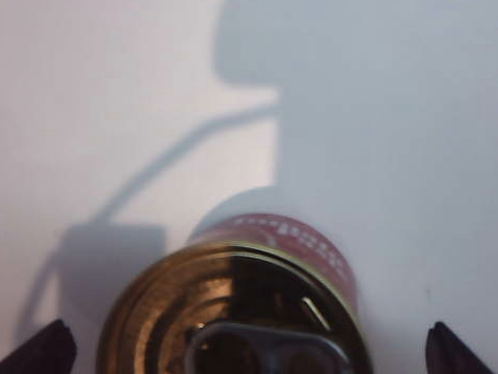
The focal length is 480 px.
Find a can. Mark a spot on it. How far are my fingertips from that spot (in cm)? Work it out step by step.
Where the fingertips would meet: pixel (252, 339), depth: about 9.6 cm
Can: pixel (243, 318), depth: about 9.4 cm
Ahead = object depth - fingertip depth = 9.4 - 9.6 = -0.2 cm
Right of the fingertips: about -0.2 cm
Down from the fingertips: about -0.5 cm
Straight-line distance = sqrt(ahead^2 + right^2 + down^2) = sqrt((-0.2)^2 + (-0.2)^2 + (-0.5)^2) = 0.6 cm
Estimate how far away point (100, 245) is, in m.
0.134
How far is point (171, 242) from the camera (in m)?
0.132
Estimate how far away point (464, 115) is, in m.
0.122
